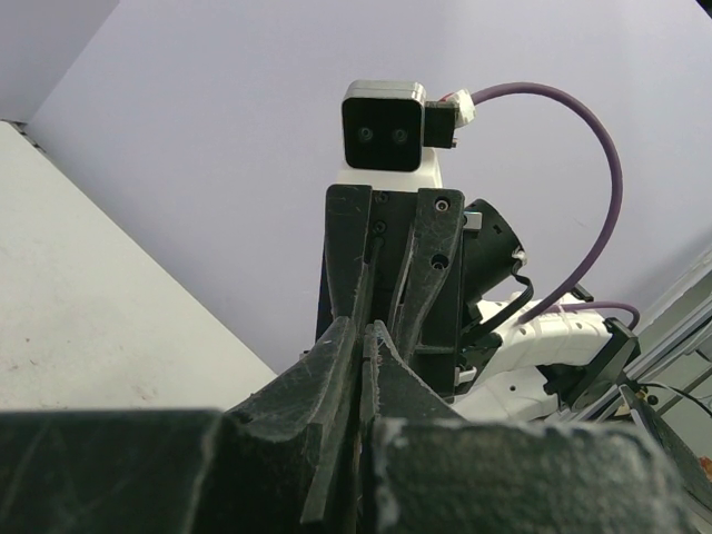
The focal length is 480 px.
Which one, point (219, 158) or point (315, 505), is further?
point (219, 158)

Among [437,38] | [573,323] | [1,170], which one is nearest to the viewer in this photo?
[573,323]

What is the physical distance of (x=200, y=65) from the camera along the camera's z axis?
809 millimetres

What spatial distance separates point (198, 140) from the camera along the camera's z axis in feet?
2.714

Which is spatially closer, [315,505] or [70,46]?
[315,505]

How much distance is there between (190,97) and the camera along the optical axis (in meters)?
0.818

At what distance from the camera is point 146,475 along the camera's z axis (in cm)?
3.2

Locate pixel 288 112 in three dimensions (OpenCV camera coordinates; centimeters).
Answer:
(-11.1, -25.4, 80.3)

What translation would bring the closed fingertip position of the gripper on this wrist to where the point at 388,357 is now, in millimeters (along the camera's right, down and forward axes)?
(6, 1, -43)

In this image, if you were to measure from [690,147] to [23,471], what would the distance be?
989 millimetres

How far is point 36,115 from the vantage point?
85.7 centimetres

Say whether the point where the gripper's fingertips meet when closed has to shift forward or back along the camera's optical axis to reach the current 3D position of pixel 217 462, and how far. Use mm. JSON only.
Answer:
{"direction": "back", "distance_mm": 111}

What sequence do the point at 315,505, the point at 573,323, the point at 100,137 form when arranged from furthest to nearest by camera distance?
the point at 100,137, the point at 573,323, the point at 315,505

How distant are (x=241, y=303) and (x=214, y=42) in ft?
1.433

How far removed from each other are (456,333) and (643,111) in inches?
30.35

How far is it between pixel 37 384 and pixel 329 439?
500 millimetres

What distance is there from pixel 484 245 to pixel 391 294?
110 mm

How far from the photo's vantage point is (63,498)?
0.102 ft

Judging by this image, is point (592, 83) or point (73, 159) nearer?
point (592, 83)

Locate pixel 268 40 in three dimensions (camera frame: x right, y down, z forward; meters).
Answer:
(-0.141, -0.368, 0.791)

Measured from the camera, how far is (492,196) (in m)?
0.820

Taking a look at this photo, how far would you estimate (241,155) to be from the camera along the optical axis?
822 mm

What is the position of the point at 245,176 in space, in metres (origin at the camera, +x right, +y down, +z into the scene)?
(-0.187, -0.153, 0.827)

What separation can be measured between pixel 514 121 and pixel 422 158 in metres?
0.610

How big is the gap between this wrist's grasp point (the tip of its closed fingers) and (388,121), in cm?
13.3

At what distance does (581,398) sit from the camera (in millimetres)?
507

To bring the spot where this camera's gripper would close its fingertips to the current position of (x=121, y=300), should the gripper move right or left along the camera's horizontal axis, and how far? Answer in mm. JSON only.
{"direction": "left", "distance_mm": 317}
